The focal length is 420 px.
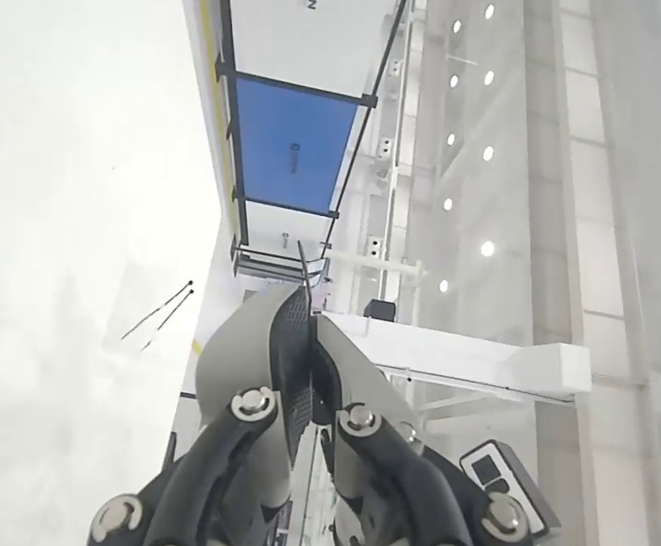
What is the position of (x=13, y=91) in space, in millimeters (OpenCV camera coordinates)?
(-169, -96, 208)

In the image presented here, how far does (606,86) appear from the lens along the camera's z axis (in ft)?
12.98

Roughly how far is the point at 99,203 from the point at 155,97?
139 mm

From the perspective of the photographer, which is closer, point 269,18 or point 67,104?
point 67,104

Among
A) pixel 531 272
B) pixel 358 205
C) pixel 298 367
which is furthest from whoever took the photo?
pixel 358 205

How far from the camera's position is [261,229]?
3.75 meters

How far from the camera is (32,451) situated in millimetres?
258

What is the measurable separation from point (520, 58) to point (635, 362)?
11.721ft

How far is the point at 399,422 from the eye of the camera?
0.294 ft

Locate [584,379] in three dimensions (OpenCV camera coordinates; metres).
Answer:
(1.914, 0.815, 2.964)

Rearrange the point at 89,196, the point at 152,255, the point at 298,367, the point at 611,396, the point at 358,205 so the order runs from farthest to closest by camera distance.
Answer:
the point at 358,205, the point at 611,396, the point at 152,255, the point at 89,196, the point at 298,367

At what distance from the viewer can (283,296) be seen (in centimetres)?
11.8

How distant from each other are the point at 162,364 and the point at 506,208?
4451 mm

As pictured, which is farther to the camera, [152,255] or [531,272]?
[531,272]

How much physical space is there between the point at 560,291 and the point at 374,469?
4289 mm

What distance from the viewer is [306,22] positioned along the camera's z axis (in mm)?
2229

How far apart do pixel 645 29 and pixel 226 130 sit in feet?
12.00

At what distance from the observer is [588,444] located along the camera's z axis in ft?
9.18

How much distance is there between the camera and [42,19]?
0.22 metres

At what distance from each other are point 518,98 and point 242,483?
5449 millimetres

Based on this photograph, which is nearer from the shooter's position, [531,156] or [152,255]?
[152,255]

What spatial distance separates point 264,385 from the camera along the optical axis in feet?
0.32

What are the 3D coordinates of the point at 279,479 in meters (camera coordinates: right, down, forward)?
(-0.012, 0.049, 0.086)
